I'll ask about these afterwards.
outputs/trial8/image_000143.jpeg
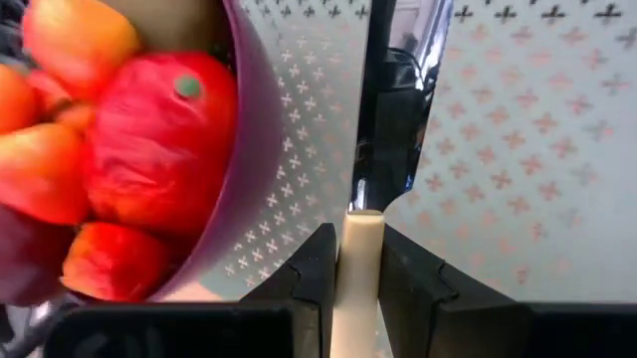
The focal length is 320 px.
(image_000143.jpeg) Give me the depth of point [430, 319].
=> 6.0 centimeters
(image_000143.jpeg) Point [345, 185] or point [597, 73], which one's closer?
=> point [597, 73]
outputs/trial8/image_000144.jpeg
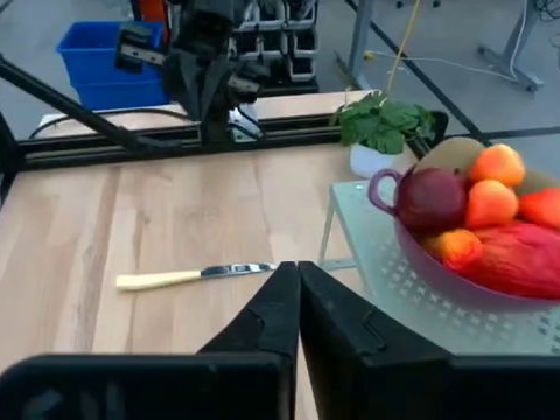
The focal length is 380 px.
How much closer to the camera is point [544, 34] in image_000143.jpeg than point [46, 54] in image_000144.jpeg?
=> 252.0 centimeters
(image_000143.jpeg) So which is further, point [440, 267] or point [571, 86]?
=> point [571, 86]
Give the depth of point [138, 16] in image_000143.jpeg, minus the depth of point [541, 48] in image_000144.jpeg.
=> -302.5 centimeters
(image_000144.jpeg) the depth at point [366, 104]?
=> 59.7 centimeters
